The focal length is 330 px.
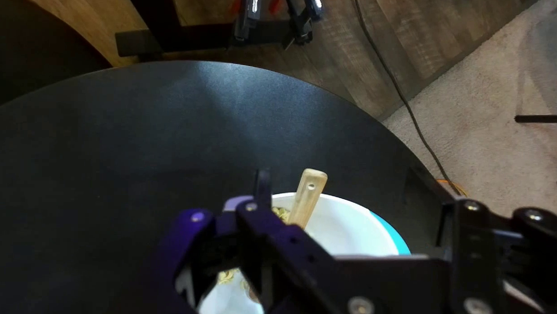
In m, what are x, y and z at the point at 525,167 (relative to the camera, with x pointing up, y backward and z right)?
(-0.047, -1.510, 1.135)

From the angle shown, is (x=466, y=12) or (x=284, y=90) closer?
(x=284, y=90)

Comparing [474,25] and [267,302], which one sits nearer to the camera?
[267,302]

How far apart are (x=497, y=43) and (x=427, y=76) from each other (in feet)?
1.24

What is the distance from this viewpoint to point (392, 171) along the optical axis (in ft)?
1.83

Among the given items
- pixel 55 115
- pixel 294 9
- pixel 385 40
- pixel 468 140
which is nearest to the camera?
pixel 55 115

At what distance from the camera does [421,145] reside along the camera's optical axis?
137.2 cm

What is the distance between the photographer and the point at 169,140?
18.97 inches

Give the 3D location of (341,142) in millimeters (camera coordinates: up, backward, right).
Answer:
(23, -537, 102)

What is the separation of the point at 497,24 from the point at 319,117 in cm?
135.2

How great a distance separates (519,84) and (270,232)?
5.865 ft

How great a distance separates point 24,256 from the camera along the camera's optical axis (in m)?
0.46

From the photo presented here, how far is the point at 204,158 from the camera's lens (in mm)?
495

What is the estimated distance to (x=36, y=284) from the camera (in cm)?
46.4

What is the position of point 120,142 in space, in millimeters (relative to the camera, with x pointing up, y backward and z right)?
(20, -469, -223)

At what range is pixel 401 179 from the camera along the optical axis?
564mm

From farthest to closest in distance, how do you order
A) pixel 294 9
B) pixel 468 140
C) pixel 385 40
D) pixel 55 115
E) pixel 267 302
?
pixel 468 140, pixel 385 40, pixel 294 9, pixel 55 115, pixel 267 302

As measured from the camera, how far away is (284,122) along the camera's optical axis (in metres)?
0.52

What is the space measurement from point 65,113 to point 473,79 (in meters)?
1.52

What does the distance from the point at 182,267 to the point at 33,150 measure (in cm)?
46.9

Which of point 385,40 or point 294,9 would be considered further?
point 385,40

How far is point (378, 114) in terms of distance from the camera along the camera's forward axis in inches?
52.33

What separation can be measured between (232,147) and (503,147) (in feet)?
4.79
